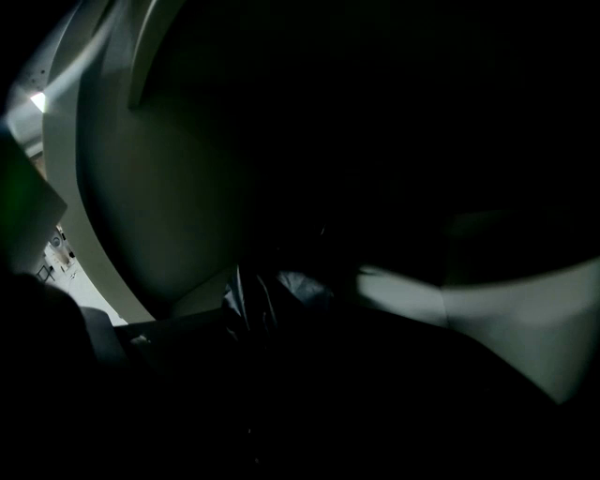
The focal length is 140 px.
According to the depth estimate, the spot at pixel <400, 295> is 153 mm from the camera.
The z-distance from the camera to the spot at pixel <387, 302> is 147 mm.
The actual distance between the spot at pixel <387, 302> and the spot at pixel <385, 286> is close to 25 mm.
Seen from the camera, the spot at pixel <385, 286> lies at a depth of 167 mm.
